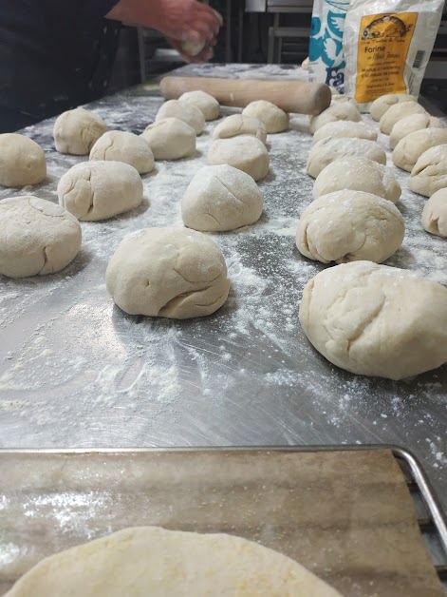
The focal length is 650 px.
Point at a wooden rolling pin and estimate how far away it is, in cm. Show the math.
Pixel: (254, 92)
Edges: (159, 85), (330, 98)
Size in pixels = sqrt((330 - 159)**2 + (98 - 85)**2) = 171 px
Actual size ~ 41.0 cm
Depth = focal length * actual size / size in pixels = 650 * 41.0 / 171 = 155.8 cm
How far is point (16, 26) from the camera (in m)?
1.40
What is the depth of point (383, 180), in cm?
106.8
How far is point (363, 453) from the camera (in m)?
0.70
